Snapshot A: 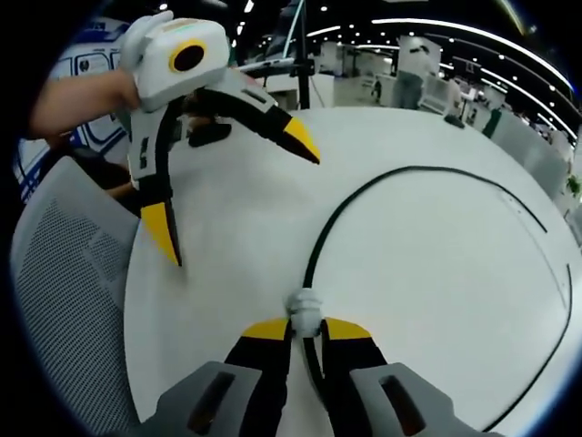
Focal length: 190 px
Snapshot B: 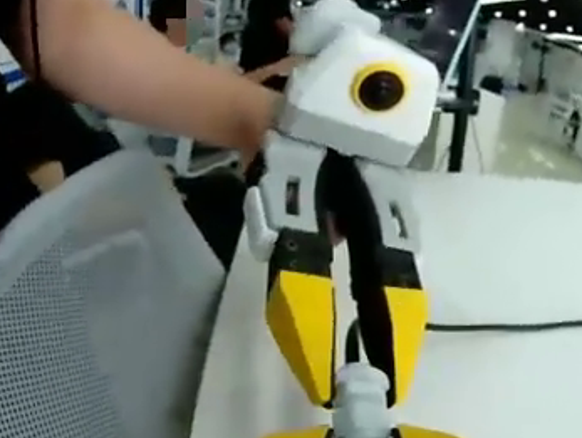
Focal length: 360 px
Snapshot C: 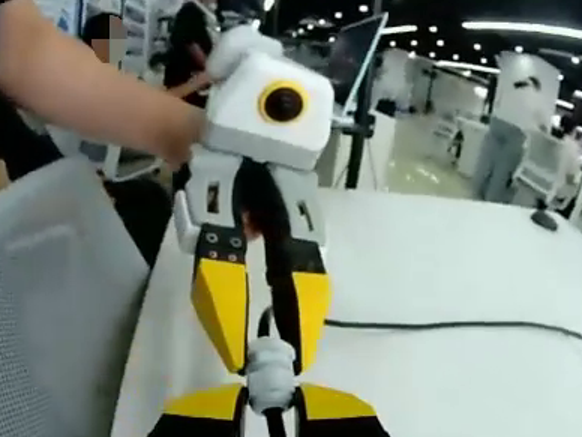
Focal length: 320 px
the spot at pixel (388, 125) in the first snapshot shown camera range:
15 inches
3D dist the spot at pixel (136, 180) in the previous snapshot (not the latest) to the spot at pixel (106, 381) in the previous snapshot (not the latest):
7 inches
